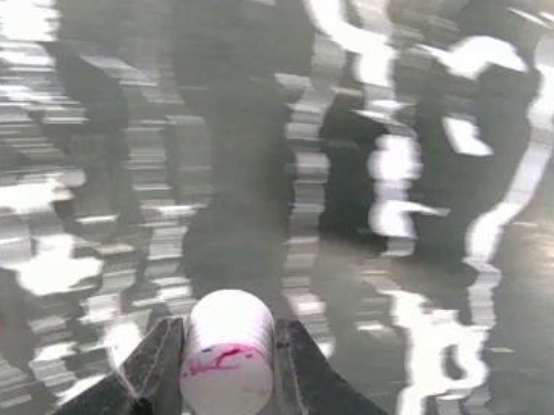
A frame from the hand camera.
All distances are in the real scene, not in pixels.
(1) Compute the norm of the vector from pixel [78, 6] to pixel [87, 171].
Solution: 49 millimetres
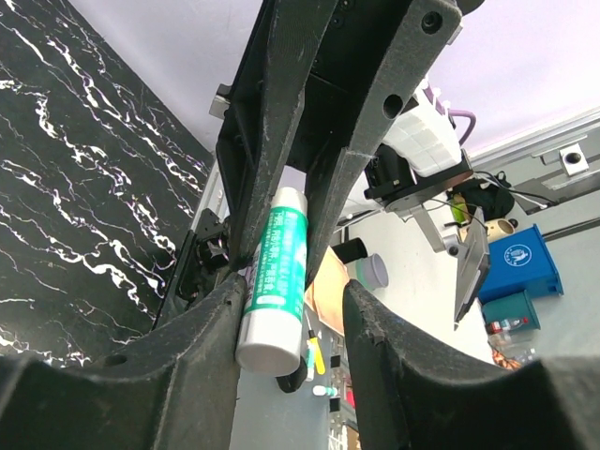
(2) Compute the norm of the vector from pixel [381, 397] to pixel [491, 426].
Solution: 35 millimetres
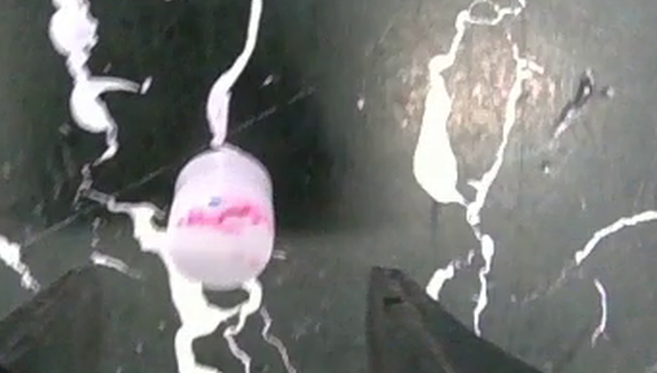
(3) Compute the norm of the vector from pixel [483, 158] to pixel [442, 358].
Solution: 80 millimetres
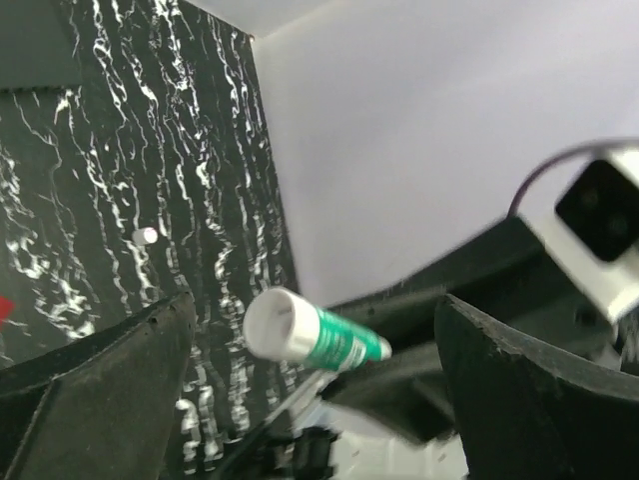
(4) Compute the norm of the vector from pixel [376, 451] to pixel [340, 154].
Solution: 547 millimetres
